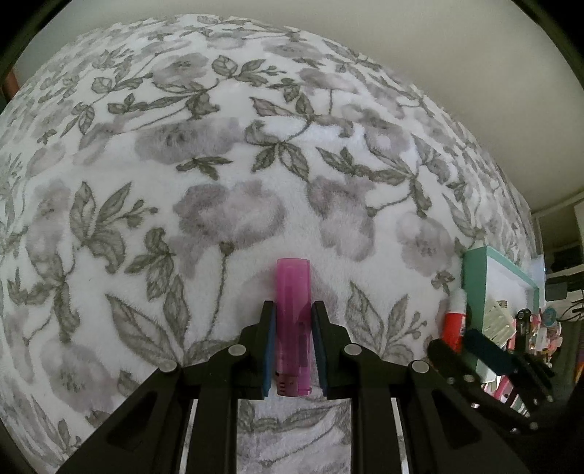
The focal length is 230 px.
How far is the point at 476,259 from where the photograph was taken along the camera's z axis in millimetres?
164

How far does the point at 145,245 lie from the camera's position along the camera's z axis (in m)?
0.114

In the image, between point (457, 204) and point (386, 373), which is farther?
point (457, 204)

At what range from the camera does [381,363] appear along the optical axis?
0.069 meters

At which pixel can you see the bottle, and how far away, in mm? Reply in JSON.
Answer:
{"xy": [455, 320], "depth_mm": 144}

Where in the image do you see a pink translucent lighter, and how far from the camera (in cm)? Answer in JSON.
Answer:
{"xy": [292, 320], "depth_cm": 11.8}

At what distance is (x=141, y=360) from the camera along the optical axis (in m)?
0.098

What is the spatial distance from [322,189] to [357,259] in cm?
5.4

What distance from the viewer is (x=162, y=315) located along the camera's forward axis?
10.9 cm

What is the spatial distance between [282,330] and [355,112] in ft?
0.658

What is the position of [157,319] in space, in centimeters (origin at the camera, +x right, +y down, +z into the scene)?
(-7.6, 3.9, 10.7)

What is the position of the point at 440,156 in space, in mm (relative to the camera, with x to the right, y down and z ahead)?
(159, -101, 186)

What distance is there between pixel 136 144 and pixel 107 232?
0.064 meters

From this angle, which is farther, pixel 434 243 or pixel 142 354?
pixel 434 243

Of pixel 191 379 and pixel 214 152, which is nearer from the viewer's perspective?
pixel 191 379

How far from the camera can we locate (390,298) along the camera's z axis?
0.490 feet

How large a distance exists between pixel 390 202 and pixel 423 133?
13.9 centimetres

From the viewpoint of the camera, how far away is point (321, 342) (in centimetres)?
8.7

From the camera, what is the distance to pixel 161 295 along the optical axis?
0.111m
